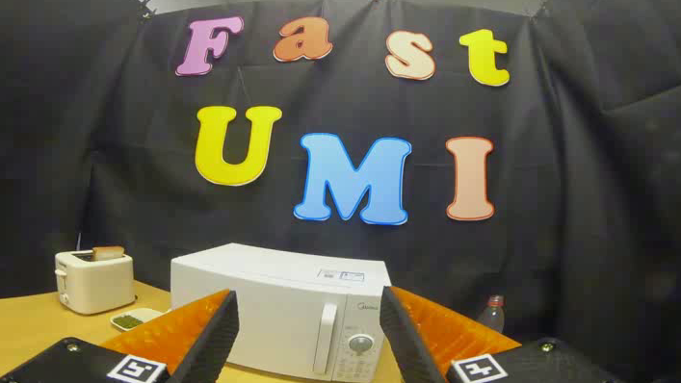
What's the difference between how far the white toaster @ (94,281) is and how far the control panel @ (359,356) is from the camera (m)? Format: JSON Answer: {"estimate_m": 0.084}
Calculate the distance from the white microwave @ (287,310) to the point at (472,308). Use m. Format: JSON Answer: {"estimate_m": 0.673}
The vertical handle @ (326,340) nearer to the lens than the point at (466,161)? Format: JSON Answer: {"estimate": true}
Would the white microwave @ (287,310) be farther from the viewpoint than the point at (472,308)? Format: JSON Answer: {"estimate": false}
